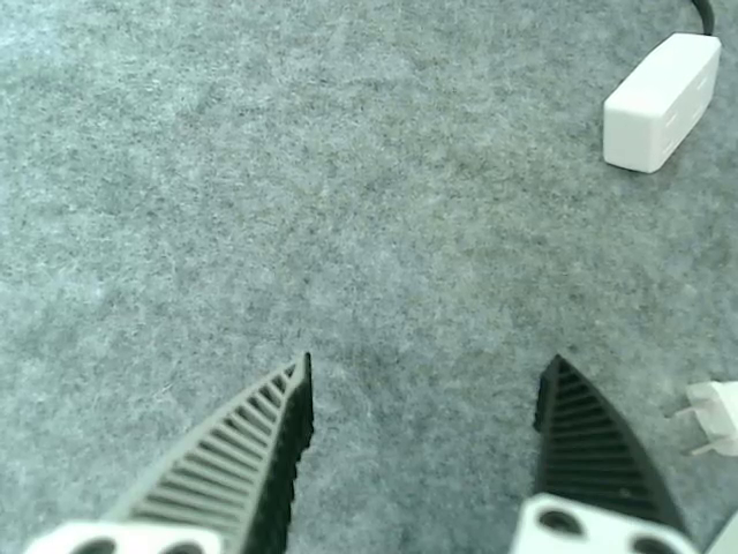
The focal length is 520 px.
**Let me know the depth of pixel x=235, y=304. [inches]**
6.4 in

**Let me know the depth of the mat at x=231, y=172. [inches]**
6.9 in

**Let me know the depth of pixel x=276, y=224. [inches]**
6.7 in

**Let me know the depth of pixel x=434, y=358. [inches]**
6.5 in

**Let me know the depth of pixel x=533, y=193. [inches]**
7.3 in

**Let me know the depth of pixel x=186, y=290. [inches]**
6.4 in

